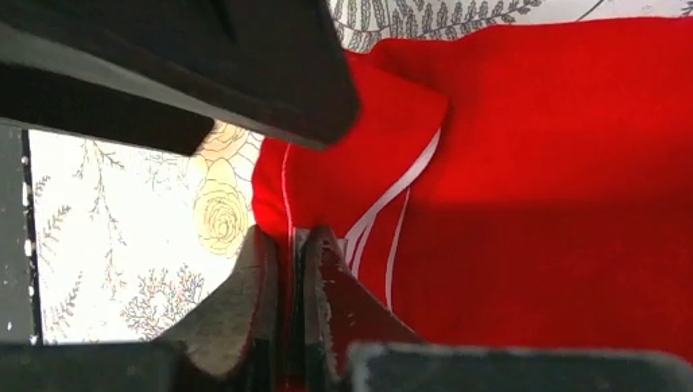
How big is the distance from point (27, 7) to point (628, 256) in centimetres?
13.2

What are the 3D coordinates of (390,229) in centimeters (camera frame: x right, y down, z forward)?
(1.2, 0.9, 16.2)

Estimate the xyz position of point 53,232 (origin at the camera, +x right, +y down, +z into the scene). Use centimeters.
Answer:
(-13.3, 1.7, 25.4)

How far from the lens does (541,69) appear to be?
0.15 meters

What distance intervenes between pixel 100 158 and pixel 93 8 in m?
0.18

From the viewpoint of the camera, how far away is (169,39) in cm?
8.2

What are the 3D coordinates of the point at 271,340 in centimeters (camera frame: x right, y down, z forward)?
(-1.1, 2.0, 8.2)

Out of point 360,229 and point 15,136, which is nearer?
point 360,229

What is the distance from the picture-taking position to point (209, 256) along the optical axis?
209mm

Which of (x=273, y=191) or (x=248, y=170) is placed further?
(x=248, y=170)

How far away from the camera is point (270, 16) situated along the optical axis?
0.10m

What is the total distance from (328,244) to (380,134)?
34 mm

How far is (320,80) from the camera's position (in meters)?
0.11

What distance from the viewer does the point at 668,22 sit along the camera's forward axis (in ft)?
0.44

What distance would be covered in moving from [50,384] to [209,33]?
0.221 feet

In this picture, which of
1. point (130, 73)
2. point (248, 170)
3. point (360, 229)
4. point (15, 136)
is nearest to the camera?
point (130, 73)

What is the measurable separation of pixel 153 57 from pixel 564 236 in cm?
10.8

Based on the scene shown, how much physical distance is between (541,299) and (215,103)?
0.10 meters

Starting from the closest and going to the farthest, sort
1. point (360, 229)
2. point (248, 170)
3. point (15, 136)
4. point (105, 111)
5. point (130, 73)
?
point (130, 73)
point (105, 111)
point (360, 229)
point (248, 170)
point (15, 136)

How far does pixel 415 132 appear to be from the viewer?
152 mm

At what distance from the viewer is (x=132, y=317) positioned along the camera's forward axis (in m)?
0.23

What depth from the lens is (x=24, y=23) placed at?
0.200 feet

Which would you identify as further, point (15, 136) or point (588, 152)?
point (15, 136)
